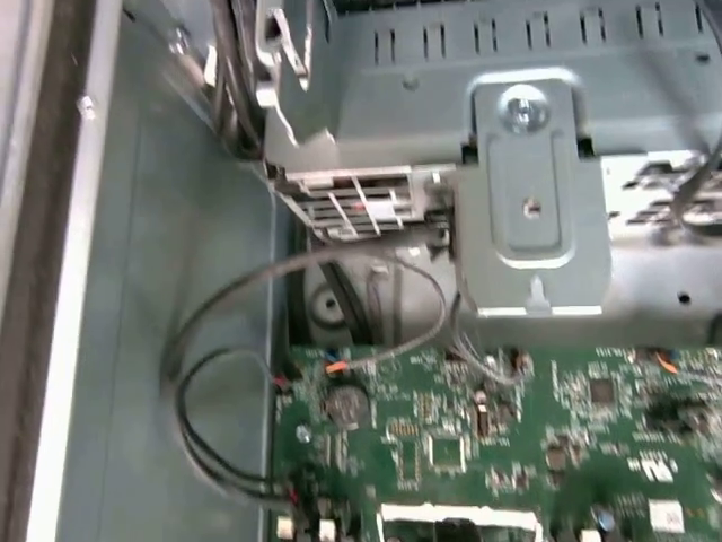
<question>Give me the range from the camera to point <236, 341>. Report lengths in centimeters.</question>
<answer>Close to 19.3 centimeters.</answer>
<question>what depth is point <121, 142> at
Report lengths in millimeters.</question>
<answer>126 millimeters, roughly.</answer>
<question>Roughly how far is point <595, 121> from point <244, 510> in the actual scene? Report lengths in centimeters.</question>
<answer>Somewhere around 21.2 centimeters.</answer>
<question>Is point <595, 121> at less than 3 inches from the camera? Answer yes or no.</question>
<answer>no</answer>
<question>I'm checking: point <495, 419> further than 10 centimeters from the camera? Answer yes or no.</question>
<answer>yes</answer>
